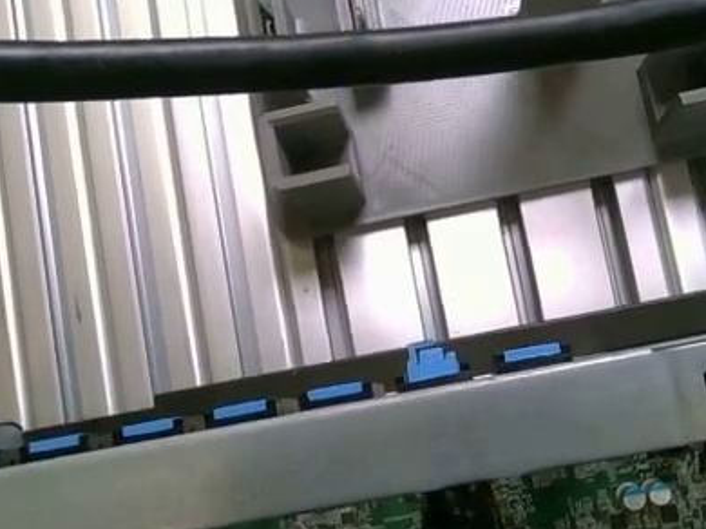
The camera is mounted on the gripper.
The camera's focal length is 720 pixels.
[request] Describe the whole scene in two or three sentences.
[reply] This is a close-up view of what looks like the inside of an electronic device, with ridged silvery metal and a grey plastic part. A row of small blue tabs runs along a metal bar, with part of a green circuit board below it. A thick black cable crosses the top of the view.
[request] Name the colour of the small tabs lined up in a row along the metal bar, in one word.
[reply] Blue
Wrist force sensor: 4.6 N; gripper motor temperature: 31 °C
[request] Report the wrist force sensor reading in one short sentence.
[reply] The wrist force sensor reads 4.6 N.
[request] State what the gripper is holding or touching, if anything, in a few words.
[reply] Nothing; no gripper is visible.
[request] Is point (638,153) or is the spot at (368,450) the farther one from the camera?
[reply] point (638,153)
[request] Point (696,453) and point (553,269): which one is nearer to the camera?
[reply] point (696,453)
